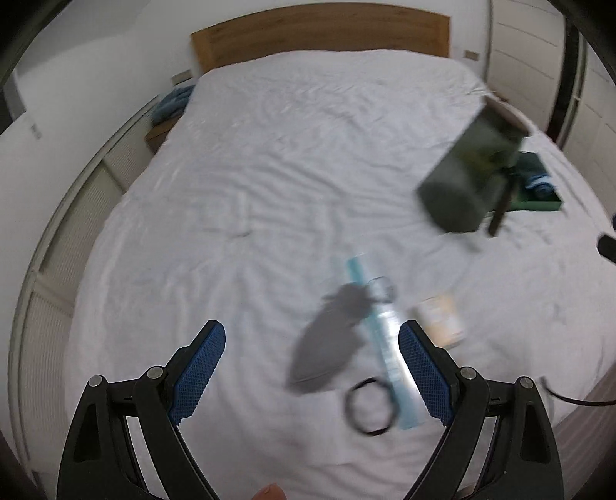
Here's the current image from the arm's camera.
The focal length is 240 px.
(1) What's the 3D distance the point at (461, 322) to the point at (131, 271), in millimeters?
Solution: 601 mm
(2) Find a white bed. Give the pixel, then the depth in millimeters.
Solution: (270, 185), 463 mm
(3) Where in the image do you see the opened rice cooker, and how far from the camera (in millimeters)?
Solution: I don't see the opened rice cooker anywhere in the frame.
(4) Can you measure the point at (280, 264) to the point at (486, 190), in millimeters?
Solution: 339 mm
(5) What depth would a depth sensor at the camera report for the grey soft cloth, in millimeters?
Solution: 293 mm
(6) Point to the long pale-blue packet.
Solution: (385, 346)
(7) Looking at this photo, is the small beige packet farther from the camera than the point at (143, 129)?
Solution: nope
